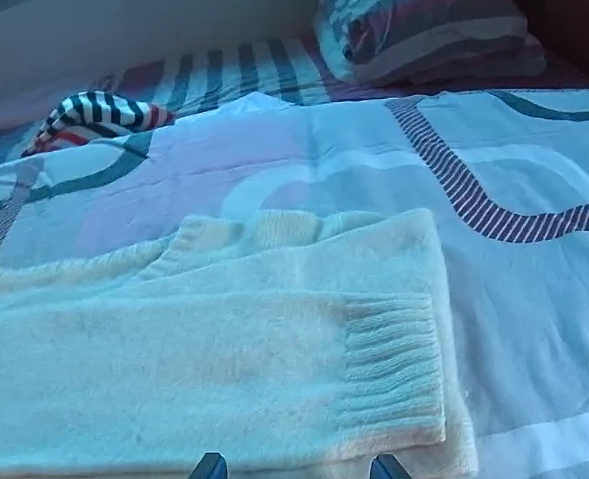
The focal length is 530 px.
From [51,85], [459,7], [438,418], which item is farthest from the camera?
[51,85]

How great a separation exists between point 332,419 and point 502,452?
66 millimetres

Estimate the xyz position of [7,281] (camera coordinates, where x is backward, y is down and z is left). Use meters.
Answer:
(-0.305, 0.020, 0.182)

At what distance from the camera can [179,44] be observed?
6.020 feet

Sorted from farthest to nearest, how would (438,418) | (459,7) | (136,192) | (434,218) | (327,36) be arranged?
(327,36) > (459,7) > (136,192) > (434,218) > (438,418)

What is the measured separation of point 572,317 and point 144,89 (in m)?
1.542

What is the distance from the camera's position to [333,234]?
0.941 feet

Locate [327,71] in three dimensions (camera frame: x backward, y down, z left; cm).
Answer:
(-142.7, -46.8, -8.8)

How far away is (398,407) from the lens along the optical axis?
176mm

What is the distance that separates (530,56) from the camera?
3.966 feet

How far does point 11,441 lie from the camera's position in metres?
0.184

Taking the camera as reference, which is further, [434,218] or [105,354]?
[434,218]

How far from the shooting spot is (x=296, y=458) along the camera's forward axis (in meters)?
0.169

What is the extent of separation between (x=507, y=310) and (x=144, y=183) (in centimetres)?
26.7

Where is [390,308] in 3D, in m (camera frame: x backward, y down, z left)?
(-0.218, 0.028, -0.040)

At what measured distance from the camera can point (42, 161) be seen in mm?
462

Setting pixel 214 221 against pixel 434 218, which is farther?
pixel 214 221

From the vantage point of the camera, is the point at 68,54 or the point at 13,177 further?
the point at 68,54

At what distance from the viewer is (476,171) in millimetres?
349

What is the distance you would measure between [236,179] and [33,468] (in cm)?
24.1

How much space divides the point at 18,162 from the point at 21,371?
32.4 cm

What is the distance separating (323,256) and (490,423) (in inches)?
4.61

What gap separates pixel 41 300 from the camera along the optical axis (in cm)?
28.2
